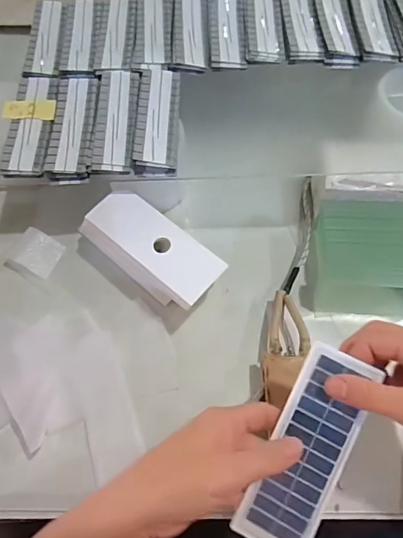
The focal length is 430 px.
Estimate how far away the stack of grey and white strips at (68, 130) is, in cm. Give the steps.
Endpoints: (77, 77), (64, 183)
Actual span ≈ 11.0 cm
Span in pixels = sqrt((77 - 64)^2 + (183 - 77)^2) = 107 px
Depth = focal length * actual span / span in pixels = 430 * 11.0 / 107 = 44.2 cm
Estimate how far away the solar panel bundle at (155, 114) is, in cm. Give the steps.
Endpoints: (160, 66), (153, 174)
Actual span ≈ 11.1 cm
Span in pixels = sqrt((160 - 153)^2 + (174 - 66)^2) = 108 px
Depth = focal length * actual span / span in pixels = 430 * 11.1 / 108 = 44.2 cm
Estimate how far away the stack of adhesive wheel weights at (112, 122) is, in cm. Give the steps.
Endpoints: (120, 70), (110, 173)
Actual span ≈ 10.6 cm
Span in pixels = sqrt((120 - 110)^2 + (173 - 70)^2) = 103 px
Depth = focal length * actual span / span in pixels = 430 * 10.6 / 103 = 44.3 cm
